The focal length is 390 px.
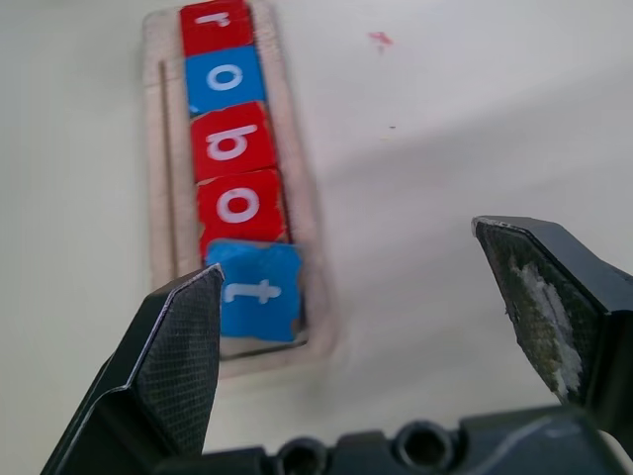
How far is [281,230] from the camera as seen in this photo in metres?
0.137

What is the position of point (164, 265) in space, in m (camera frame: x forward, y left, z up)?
(0.136, 0.051, -0.010)

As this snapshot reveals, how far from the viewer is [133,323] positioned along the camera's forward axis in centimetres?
7.0

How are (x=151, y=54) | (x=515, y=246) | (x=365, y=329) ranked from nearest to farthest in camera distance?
(x=515, y=246), (x=365, y=329), (x=151, y=54)

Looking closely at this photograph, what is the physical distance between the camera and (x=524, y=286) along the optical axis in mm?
79

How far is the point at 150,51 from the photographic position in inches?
6.67

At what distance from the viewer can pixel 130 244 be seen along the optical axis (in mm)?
142

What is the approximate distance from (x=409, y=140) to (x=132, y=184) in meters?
0.113

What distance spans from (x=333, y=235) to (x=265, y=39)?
9.6cm

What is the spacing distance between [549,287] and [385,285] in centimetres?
7.2

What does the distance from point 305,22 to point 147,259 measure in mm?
130

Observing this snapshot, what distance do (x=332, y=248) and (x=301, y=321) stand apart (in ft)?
0.095

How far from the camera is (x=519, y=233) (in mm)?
79

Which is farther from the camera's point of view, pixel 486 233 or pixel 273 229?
pixel 273 229

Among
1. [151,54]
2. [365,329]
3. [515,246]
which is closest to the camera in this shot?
[515,246]

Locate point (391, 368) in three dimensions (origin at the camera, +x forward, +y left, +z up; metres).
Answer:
(0.130, -0.027, -0.044)

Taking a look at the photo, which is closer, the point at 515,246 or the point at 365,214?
the point at 515,246

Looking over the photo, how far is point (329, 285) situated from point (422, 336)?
0.119 ft

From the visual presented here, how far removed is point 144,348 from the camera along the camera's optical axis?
0.064m

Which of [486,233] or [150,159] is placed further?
[150,159]

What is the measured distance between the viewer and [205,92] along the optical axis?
0.157 m

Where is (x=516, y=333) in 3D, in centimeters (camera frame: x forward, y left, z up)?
(8.6, -4.5, -2.1)

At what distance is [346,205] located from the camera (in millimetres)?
150
